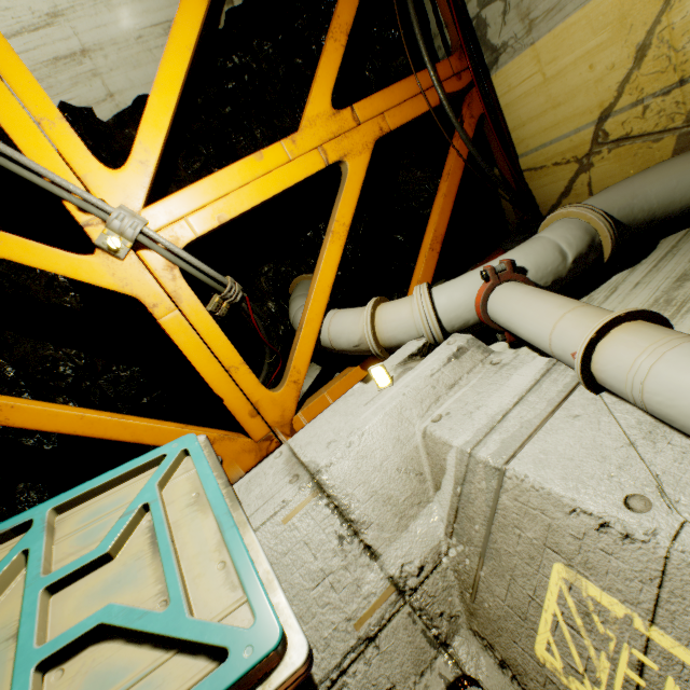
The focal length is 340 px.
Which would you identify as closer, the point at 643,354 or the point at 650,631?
the point at 650,631

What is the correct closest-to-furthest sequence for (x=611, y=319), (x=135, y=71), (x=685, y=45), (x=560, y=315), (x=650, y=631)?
(x=650, y=631), (x=611, y=319), (x=560, y=315), (x=685, y=45), (x=135, y=71)

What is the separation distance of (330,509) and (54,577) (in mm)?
1384

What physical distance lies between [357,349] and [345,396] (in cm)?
73

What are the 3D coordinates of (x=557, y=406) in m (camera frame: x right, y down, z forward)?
(1.13, 0.33, 1.83)

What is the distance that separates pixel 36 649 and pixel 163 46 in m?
5.65

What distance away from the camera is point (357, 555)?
1.92m

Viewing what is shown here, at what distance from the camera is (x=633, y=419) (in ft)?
5.07

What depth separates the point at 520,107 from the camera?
434 cm

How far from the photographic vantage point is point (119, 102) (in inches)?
167

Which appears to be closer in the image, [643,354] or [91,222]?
[643,354]

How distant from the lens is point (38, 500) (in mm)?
3221

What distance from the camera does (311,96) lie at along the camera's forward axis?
346 cm

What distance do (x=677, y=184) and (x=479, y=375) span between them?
2.39m

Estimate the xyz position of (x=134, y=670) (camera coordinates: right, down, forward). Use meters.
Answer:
(-0.84, 1.30, 1.38)

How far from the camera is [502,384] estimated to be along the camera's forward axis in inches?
86.8

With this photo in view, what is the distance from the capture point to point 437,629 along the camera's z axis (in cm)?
169

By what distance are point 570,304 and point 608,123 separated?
10.5 feet

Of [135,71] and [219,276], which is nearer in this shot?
[219,276]

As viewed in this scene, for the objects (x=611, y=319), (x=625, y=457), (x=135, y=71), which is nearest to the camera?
(x=625, y=457)

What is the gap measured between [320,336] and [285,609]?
258 centimetres

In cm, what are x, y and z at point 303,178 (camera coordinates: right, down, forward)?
(-42, -169, 350)

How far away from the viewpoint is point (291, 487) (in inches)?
87.0
